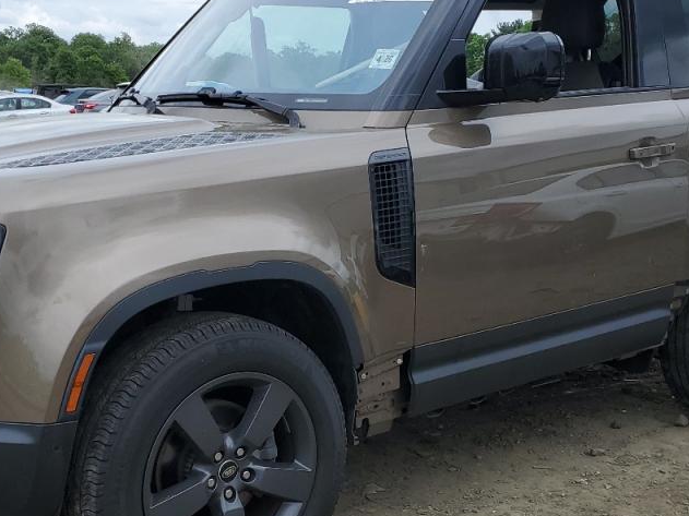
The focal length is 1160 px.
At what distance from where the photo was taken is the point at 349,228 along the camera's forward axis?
363cm

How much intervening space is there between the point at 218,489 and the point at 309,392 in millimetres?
408

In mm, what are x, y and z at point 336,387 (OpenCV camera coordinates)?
(-25, 430, 3808)

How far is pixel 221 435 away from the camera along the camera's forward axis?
3333mm

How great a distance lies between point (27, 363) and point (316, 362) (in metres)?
0.93

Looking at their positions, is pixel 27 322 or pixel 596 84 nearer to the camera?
pixel 27 322

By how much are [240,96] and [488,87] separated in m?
0.89

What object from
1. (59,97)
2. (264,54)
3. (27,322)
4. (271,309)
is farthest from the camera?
(59,97)

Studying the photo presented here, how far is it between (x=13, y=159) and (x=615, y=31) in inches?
101

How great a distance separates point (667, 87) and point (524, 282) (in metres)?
1.22

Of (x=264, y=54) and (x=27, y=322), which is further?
(x=264, y=54)

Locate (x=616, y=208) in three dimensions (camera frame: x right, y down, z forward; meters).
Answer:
(1.04, -0.19, 4.48)

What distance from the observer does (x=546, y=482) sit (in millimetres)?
4592

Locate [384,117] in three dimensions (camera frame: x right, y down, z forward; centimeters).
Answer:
(13, -46, 383)

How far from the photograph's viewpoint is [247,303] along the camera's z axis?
368 cm

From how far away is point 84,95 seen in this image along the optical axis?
35.6 m

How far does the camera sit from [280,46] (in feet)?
14.5

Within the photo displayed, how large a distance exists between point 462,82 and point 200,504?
5.60 ft

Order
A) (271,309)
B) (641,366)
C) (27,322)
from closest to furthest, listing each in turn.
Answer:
(27,322) → (271,309) → (641,366)

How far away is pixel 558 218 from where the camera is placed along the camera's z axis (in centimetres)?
424

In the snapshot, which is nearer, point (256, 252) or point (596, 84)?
point (256, 252)

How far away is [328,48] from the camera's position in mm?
4228

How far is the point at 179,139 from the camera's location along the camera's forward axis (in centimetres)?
368
